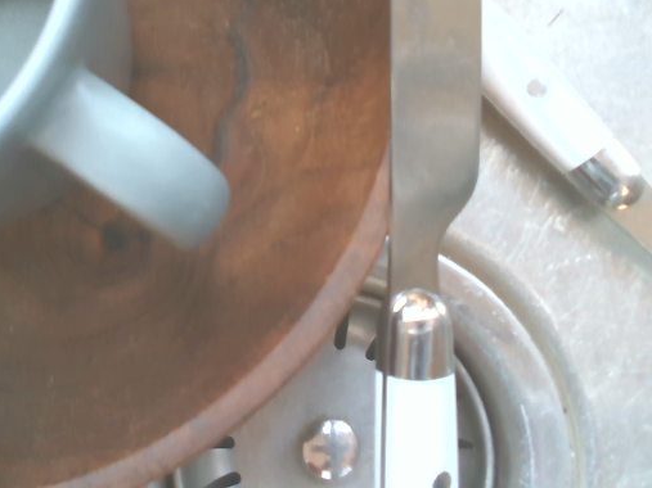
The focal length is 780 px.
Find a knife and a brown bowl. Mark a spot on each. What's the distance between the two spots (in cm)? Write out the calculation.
Knife: pixel (527, 90), depth ≈ 18.6 cm
Brown bowl: pixel (50, 347), depth ≈ 17.0 cm
Gap in the image plane ≈ 12.4 cm
Depth gap = 18.6 − 17.0 = 1.6 cm
Total distance = √(gap in the image plane² + depth gap²) = √(12.4² + 1.6²) = 12.5 cm
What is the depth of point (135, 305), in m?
0.173
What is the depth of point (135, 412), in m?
0.148
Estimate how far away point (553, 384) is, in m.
0.185
